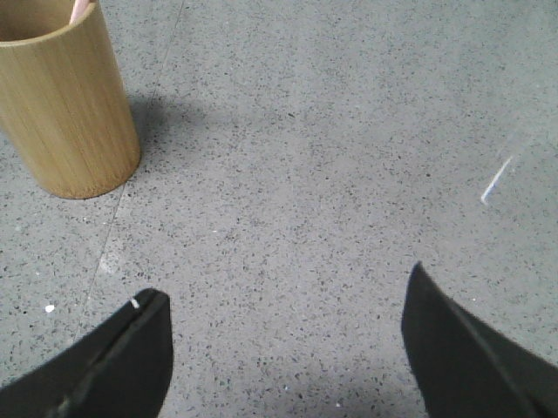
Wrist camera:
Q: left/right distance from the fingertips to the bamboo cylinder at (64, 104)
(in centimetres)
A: Left 12.5 centimeters.
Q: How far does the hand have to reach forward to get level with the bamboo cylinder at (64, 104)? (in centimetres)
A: 15.2 centimeters.
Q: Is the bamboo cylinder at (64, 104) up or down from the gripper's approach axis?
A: Up.
